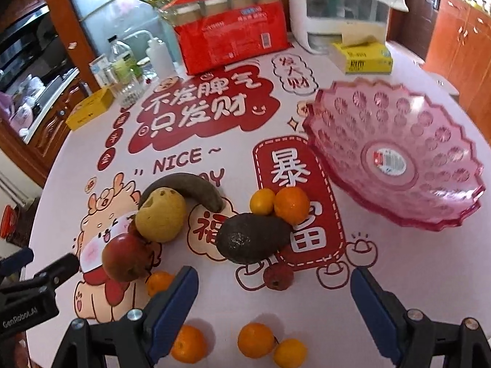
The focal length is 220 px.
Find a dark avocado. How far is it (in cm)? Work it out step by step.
Position in the image: (248, 239)
Opposite edges: (216, 234), (286, 244)
Apparent span = sqrt((286 - 216)^2 + (244 - 234)^2) = 71 px
Real span ≈ 7.8 cm
Depth = focal length * real span / apparent span = 220 * 7.8 / 71 = 24.2 cm
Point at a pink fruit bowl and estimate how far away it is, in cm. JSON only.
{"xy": [393, 148], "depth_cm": 31.4}
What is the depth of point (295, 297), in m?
0.236
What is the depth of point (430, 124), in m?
0.290
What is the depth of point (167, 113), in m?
0.416
